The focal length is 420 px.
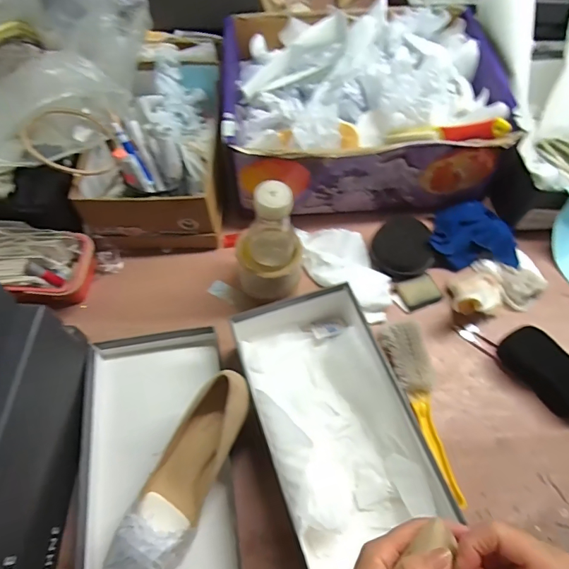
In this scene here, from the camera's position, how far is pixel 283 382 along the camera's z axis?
1.713 feet

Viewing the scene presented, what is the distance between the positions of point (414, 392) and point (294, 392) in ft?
0.490

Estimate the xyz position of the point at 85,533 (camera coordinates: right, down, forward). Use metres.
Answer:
(-0.214, 0.267, 0.433)

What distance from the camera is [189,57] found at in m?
0.702

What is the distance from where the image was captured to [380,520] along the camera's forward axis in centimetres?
44.4

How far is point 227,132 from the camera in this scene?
0.569m

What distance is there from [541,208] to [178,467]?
60.2 cm

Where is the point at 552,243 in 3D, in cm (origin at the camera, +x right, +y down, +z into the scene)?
(39.5, -5.9, 62.7)

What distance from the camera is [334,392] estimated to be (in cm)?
52.3

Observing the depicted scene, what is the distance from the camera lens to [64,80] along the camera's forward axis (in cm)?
55.3

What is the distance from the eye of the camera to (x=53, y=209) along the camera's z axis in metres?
0.561

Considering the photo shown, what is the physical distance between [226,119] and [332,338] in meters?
0.327

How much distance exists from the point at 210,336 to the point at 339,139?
325 millimetres

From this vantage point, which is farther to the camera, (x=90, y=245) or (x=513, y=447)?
(x=90, y=245)

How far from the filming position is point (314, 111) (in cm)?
58.8

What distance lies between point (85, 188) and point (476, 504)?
65.2 centimetres

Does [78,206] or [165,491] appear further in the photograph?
[78,206]

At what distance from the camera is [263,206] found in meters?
0.462

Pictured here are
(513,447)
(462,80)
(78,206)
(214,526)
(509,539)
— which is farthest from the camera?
(462,80)

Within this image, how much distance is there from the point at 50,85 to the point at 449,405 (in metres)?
0.653

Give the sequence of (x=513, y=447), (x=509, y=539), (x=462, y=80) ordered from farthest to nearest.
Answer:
(x=462, y=80), (x=513, y=447), (x=509, y=539)

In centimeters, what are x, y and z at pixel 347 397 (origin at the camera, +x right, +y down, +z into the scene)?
(7.9, 14.1, 51.7)

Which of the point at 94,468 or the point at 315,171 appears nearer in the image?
the point at 94,468
